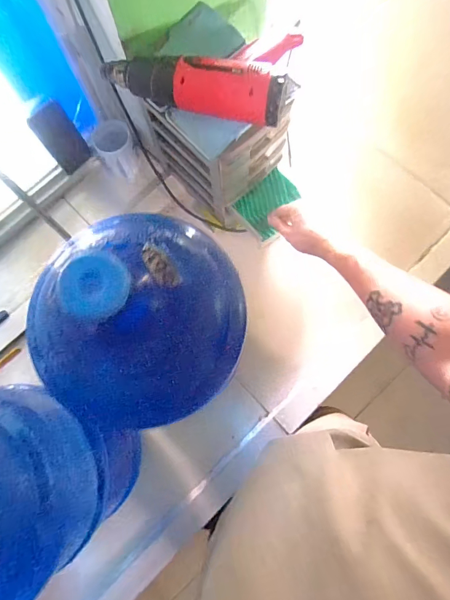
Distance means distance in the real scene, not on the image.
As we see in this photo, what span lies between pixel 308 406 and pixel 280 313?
0.669 feet

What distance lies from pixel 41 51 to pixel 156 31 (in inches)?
8.90

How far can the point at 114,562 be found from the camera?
0.693 metres

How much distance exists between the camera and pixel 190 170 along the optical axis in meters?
0.724

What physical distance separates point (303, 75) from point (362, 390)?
3.600 feet

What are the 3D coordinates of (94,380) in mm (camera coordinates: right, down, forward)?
(-151, 93, 426)

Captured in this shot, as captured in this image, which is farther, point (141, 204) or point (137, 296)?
point (141, 204)

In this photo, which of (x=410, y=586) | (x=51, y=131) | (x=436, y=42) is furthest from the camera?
(x=436, y=42)

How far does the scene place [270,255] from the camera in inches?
31.89

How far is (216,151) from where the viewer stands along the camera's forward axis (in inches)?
22.25

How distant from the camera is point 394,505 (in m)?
0.255

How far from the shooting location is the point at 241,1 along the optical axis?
65.2 cm

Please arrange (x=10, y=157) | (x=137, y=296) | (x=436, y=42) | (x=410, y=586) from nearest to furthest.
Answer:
(x=410, y=586) → (x=137, y=296) → (x=10, y=157) → (x=436, y=42)

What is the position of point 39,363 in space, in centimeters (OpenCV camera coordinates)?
(-20.7, 7.0, 41.1)

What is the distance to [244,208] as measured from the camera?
744mm

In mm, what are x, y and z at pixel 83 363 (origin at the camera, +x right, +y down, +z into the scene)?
(-159, 71, 415)

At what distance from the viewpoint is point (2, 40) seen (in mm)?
609

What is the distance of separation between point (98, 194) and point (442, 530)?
86.5cm

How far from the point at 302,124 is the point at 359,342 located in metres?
0.533

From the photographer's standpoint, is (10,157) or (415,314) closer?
(415,314)

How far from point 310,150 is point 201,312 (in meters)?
0.657

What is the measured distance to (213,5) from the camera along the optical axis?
0.613 m

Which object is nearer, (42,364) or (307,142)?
(42,364)
